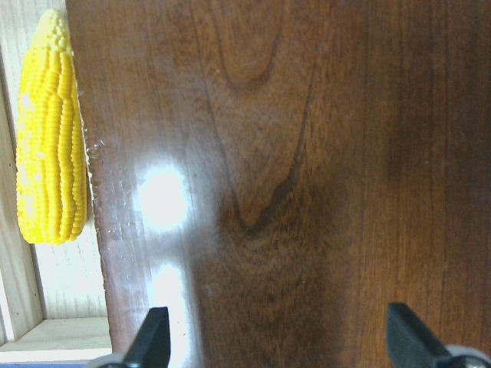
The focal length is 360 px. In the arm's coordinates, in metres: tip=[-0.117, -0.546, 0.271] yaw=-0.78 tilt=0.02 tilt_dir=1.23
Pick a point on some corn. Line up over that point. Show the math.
Corn: at (50, 134)
Spot straight below the gripper: (269, 266)
Error right in the picture ≈ -0.160 m
Error up in the picture ≈ 0.089 m
Picture right, in the arm's axes = (cos(yaw), sin(yaw)) = (cos(-0.78), sin(-0.78)) = (0.711, -0.703)
Picture up, in the arm's axes = (-sin(yaw), cos(yaw)) = (0.703, 0.711)
Move = error right · picture right + error up · picture up = -0.160 · (0.711, -0.703) + 0.089 · (0.703, 0.711) = (-0.051, 0.176) m
Target = tip + move = (-0.117, -0.546) + (-0.051, 0.176) = (-0.168, -0.370) m
Distance to move = √((-0.051)² + 0.176²) = 0.183 m
Lined up before the move (within 0.02 m)? 0.183 ≥ 0.02, so no
